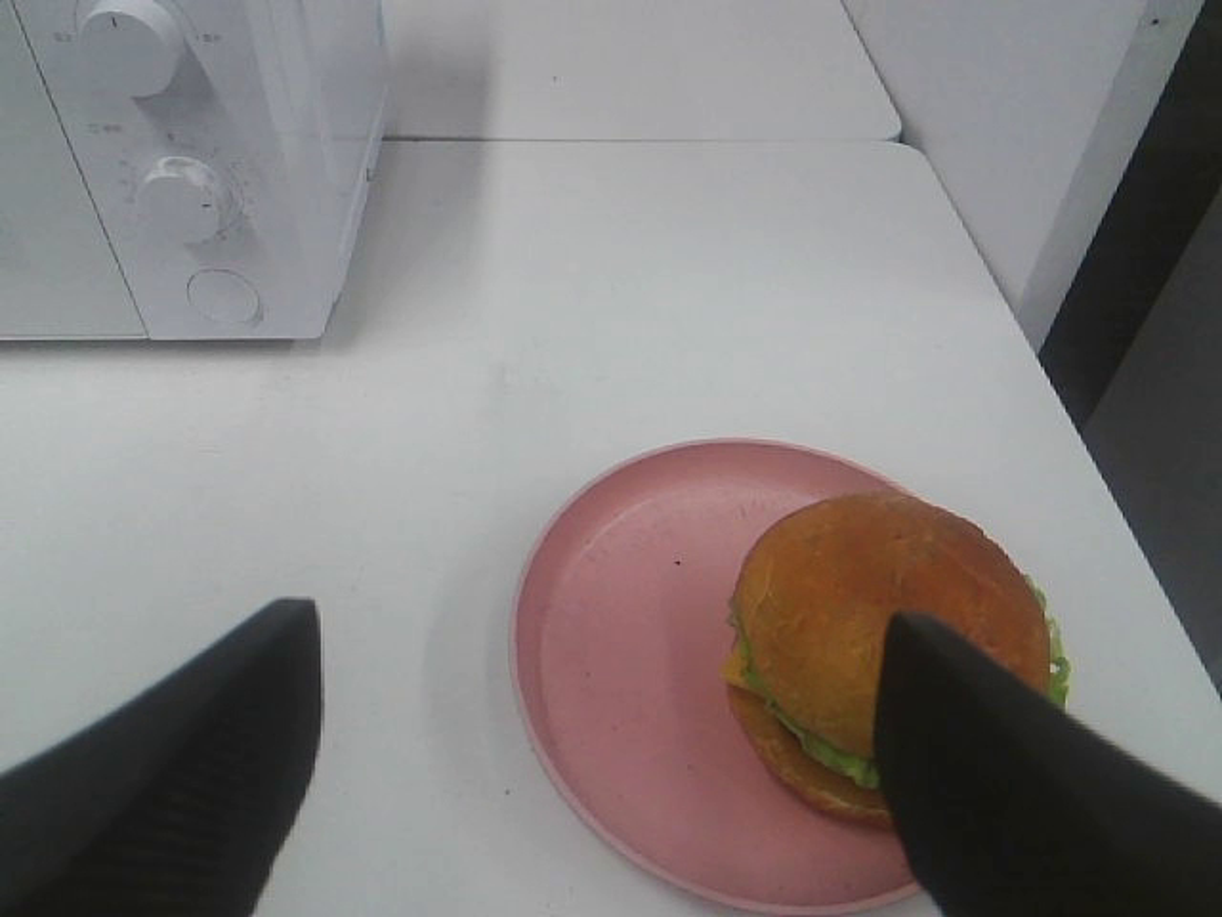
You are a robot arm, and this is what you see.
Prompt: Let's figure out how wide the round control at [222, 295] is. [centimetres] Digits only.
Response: 3.5

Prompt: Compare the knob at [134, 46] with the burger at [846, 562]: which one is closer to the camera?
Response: burger

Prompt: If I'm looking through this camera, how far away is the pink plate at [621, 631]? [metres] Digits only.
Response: 0.402

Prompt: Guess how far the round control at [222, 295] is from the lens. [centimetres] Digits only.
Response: 49.9

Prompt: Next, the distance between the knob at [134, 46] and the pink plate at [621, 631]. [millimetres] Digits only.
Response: 310

